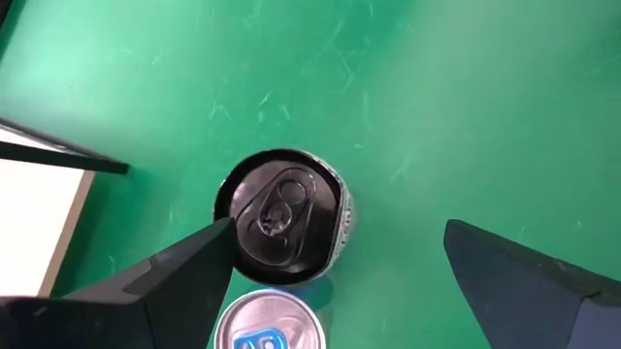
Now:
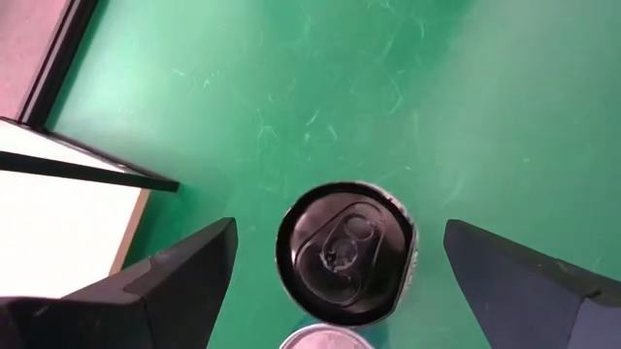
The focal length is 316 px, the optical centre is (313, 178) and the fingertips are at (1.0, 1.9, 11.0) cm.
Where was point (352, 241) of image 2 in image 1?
[286, 205]
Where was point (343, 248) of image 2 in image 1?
[277, 213]
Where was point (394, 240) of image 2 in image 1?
[325, 201]
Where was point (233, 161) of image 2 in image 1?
[185, 142]
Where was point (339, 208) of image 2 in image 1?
[272, 175]
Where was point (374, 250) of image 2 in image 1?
[306, 212]
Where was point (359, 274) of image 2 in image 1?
[294, 236]
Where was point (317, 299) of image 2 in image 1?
[257, 262]
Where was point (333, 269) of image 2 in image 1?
[269, 233]
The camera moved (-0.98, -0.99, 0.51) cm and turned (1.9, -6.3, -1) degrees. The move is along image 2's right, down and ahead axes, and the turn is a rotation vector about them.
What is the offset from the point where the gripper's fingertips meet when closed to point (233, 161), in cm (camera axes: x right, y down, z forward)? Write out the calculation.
In image 1: (185, 142)
Lens distortion: small
Corrected for the turn = (185, 142) rotated by (-1.9, 6.3, 1) degrees = (225, 152)
Shift in y = 152 - 161 = -9 px, too small to triangulate
Estimated depth ≈ 30.5 cm
Right of the camera = (x - centre x) × depth / focal length = (233 - 313) × 30.5 / 316 = -7.7 cm
Down from the camera = (y - centre y) × depth / focal length = (161 - 178) × 30.5 / 316 = -1.6 cm
From the fingertips = (right, down, depth) - fingertips = (-7.7, -1.6, 30.5) - (1.0, 1.9, 11.0) = (-8.7, -3.5, 19.5) cm
Between the fingers? no
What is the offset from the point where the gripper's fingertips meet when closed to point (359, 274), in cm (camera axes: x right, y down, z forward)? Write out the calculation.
In image 1: (294, 236)
Lens distortion: small
Corrected for the turn = (294, 236) rotated by (-1.9, 6.3, 1) degrees = (328, 247)
Shift in x = 328 - 359 = -31 px
Pixels from centre = 328 - 313 = 15 px
Depth = (focal length × move right - pixels from centre × move ahead) / shift = (316 × (-0.98) - 15 × 0.51) / (-31) = (-309.68 - 7.65) / (-31) = -317.33 / (-31) = 10.2 cm
Right of the camera = (x - centre x) × depth / focal length = (359 - 313) × 10.2 / 316 = 1.5 cm
Down from the camera = (y - centre y) × depth / focal length = (274 - 178) × 10.2 / 316 = 3.1 cm
From the fingertips = (right, down, depth) - fingertips = (1.5, 3.1, 10.2) - (1.0, 1.9, 11.0) = (0.5, 1.2, -0.8) cm
Between the fingers? yes
